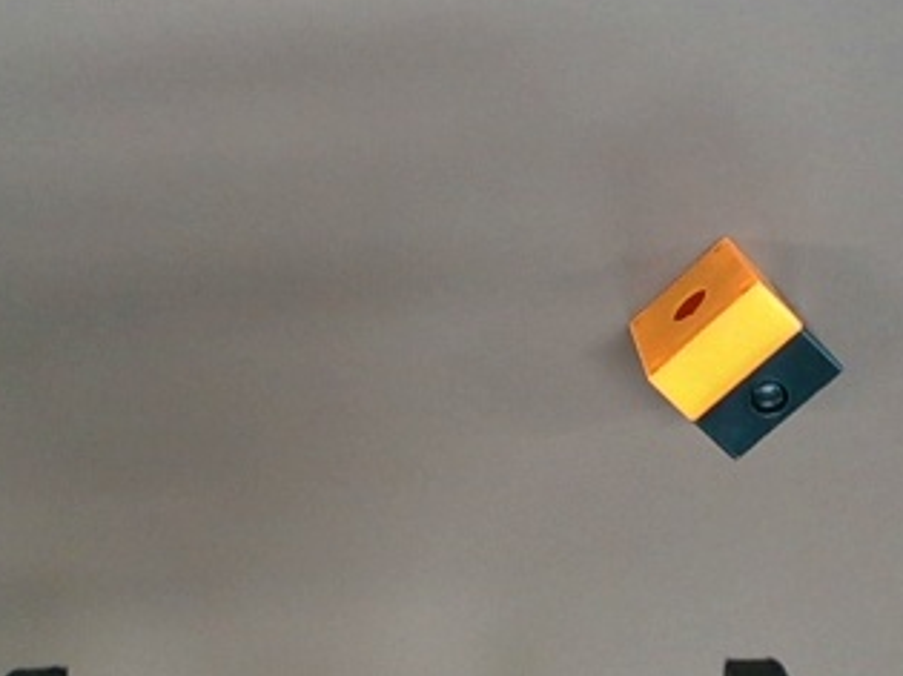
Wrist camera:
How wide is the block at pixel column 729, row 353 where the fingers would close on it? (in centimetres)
Around 7.1 centimetres, I'd say.
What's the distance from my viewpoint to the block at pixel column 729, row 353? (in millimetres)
Its depth is about 533 millimetres.
